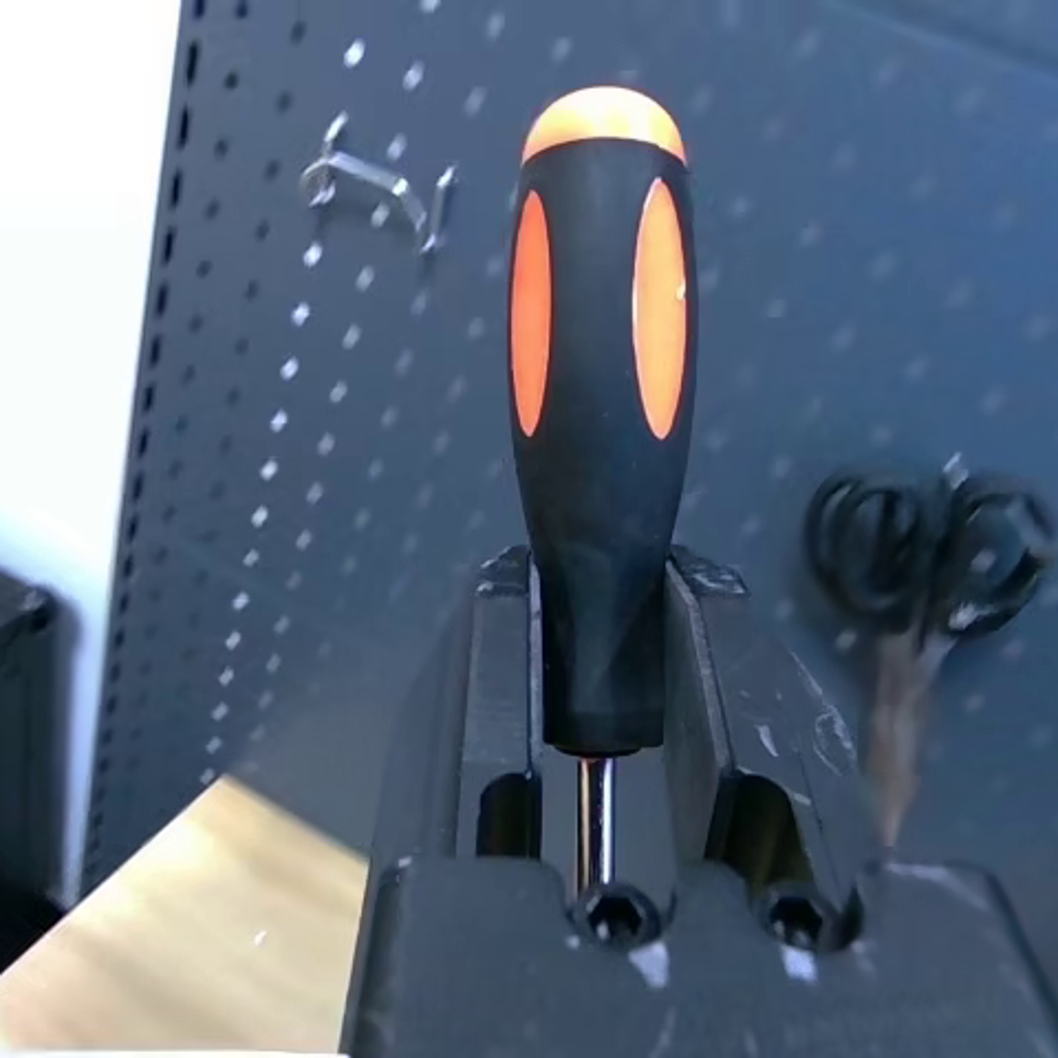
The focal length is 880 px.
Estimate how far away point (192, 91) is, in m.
0.329
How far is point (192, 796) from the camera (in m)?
0.460
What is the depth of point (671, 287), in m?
0.114
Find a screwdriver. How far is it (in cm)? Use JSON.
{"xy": [605, 441], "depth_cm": 11.3}
